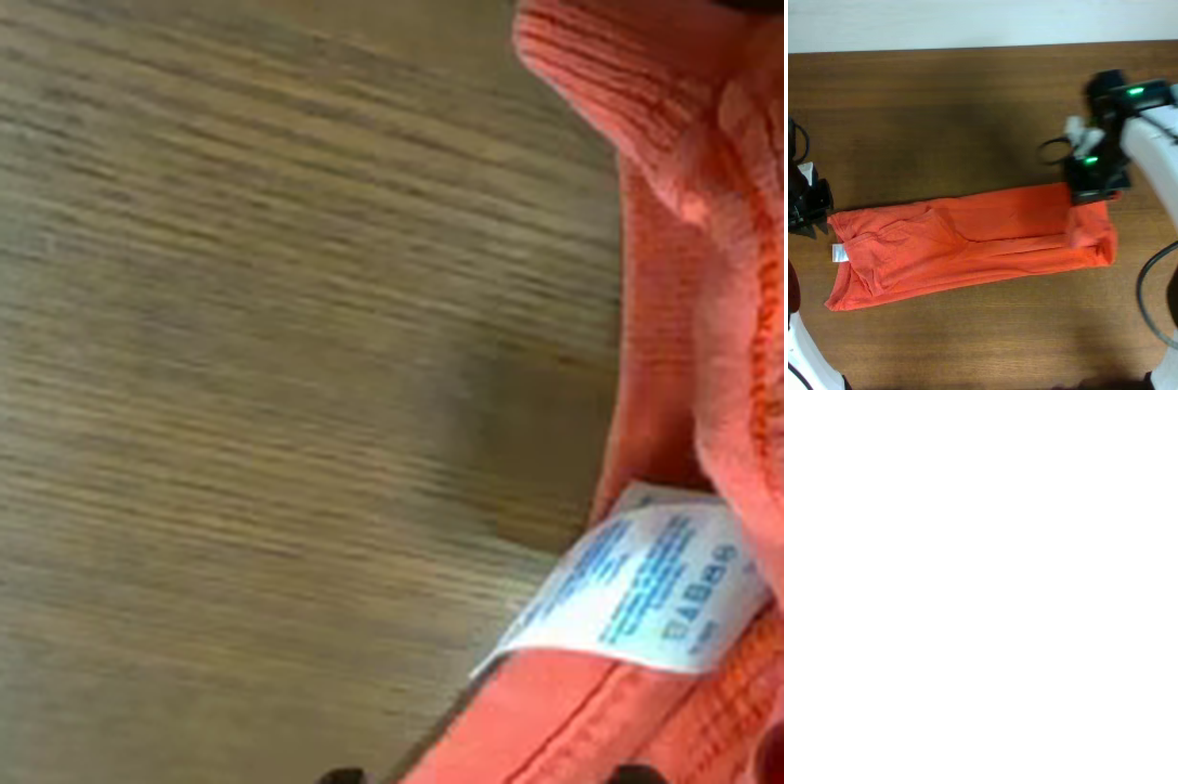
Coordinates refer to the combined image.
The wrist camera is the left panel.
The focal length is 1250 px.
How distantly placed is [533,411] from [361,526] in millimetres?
28

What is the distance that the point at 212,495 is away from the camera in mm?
154

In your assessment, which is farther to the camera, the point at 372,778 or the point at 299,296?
the point at 372,778

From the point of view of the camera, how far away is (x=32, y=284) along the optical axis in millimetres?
134

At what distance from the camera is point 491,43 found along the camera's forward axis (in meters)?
0.11

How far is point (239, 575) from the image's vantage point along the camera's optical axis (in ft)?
0.54

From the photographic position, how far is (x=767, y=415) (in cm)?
10.5

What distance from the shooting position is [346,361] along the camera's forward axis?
0.14 m

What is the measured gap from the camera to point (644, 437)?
0.434 ft

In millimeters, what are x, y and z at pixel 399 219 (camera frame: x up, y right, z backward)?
(17, 1, -126)

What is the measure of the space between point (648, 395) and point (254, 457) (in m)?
0.05

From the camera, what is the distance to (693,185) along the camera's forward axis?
0.309ft

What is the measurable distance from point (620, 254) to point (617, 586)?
0.125 ft

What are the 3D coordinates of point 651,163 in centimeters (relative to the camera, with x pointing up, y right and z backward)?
(1.8, 2.0, -9.5)

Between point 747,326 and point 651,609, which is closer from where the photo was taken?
point 747,326

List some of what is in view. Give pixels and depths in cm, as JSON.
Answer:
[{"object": "label", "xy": [633, 582], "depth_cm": 13.8}]

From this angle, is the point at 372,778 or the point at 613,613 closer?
the point at 613,613

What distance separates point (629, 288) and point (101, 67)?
0.179ft
